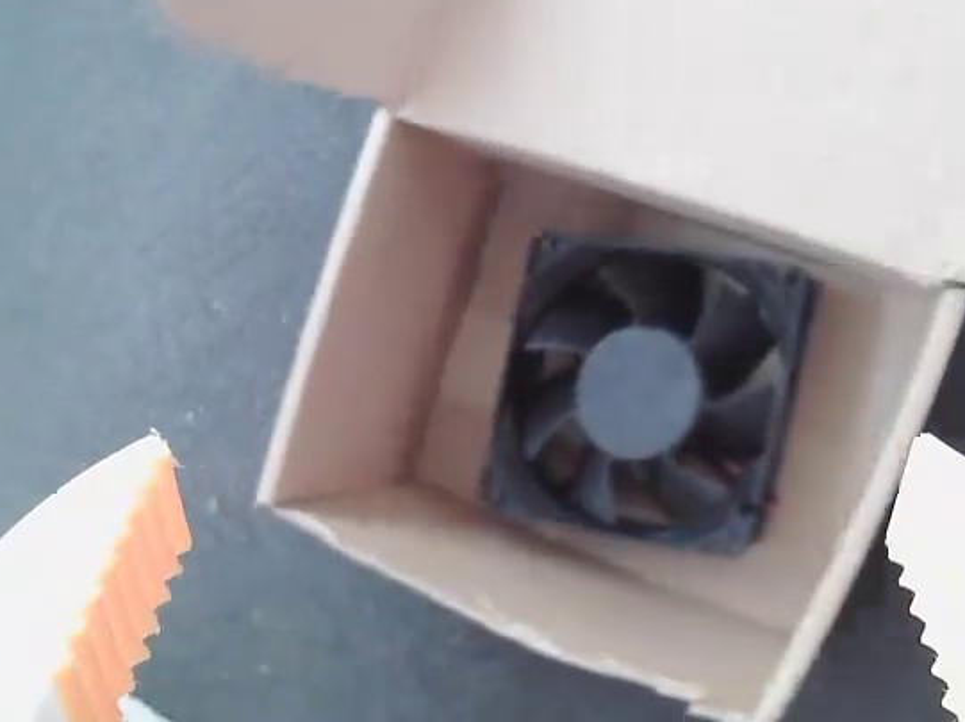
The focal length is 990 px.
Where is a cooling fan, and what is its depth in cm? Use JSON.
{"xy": [648, 402], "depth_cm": 31.1}
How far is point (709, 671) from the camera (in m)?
0.260
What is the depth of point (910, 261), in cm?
21.9
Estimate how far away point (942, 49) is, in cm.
21.1
